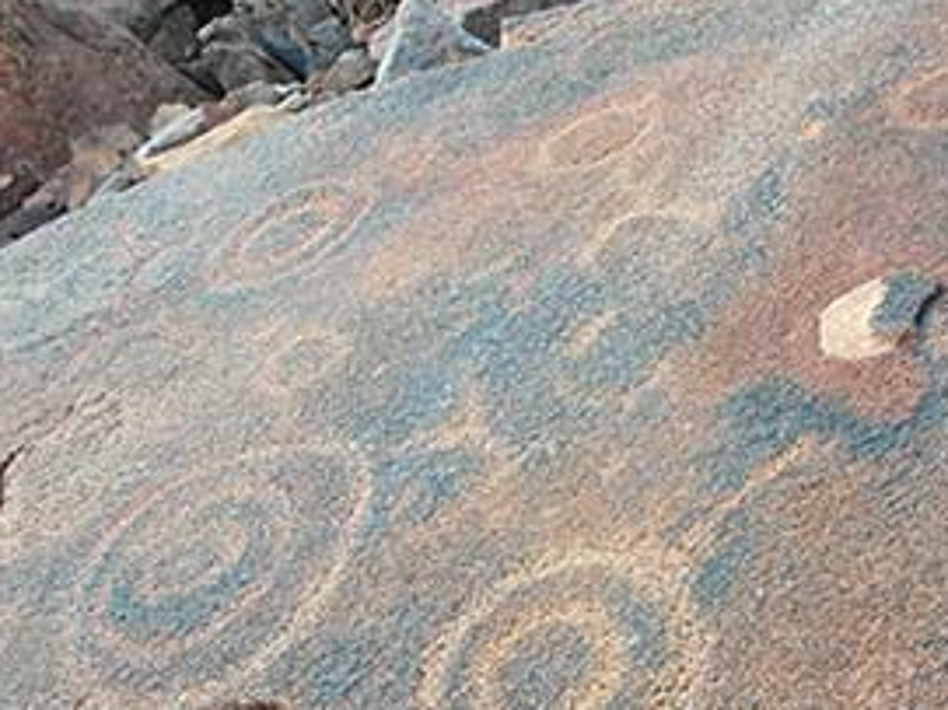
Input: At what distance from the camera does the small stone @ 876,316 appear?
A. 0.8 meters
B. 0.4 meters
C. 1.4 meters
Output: C
